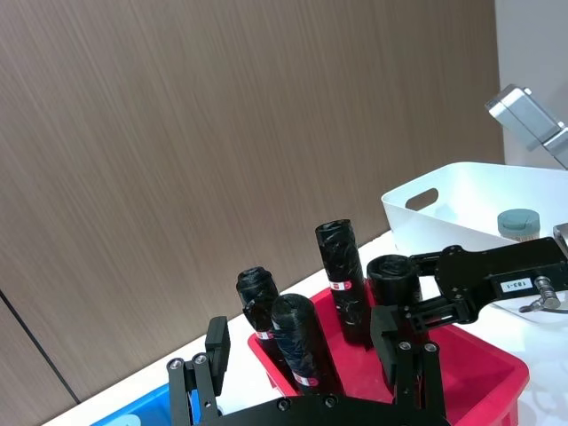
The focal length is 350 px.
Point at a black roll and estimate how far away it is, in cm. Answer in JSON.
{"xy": [298, 333], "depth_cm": 29.8}
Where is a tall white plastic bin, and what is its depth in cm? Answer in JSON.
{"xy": [476, 191], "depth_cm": 63.8}
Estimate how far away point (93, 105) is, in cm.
45.9
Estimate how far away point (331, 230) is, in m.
0.425
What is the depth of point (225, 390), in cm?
46.3
